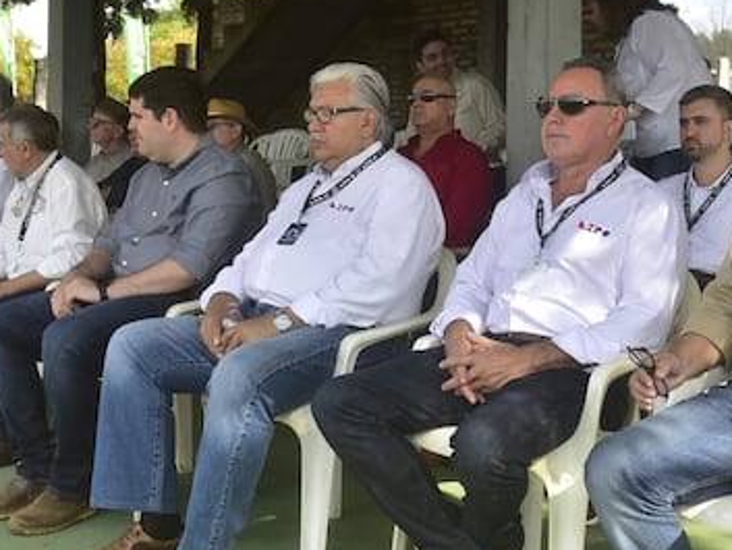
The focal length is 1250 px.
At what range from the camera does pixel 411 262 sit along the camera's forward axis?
3503 millimetres

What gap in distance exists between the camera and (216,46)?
1210 cm

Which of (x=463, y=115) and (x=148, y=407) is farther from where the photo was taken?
(x=463, y=115)

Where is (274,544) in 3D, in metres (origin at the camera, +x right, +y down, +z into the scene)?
(-0.27, 0.77, 3.65)

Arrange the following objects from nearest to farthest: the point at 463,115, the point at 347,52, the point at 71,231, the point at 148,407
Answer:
the point at 148,407
the point at 71,231
the point at 463,115
the point at 347,52

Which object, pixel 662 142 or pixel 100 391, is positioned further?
pixel 662 142

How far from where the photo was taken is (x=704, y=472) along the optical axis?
2.53m

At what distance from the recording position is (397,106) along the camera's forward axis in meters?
12.2

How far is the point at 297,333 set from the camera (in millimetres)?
3437

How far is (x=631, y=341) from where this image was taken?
305 cm

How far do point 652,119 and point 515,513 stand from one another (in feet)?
7.53

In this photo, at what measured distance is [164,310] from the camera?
400 centimetres

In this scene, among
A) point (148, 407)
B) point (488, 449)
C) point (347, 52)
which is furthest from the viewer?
point (347, 52)

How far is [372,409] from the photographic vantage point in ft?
9.87

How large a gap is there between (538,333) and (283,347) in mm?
668

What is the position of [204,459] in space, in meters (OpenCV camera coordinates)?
(-0.41, 0.47, 3.19)

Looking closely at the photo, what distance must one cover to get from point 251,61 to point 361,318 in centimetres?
836

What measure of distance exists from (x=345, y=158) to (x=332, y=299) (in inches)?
16.9

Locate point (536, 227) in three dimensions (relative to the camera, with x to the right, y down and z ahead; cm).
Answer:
(44, -13, 332)

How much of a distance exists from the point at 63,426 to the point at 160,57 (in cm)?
3087

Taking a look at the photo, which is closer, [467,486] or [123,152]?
[467,486]

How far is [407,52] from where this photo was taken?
1203 cm

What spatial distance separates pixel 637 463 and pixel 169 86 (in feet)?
7.17
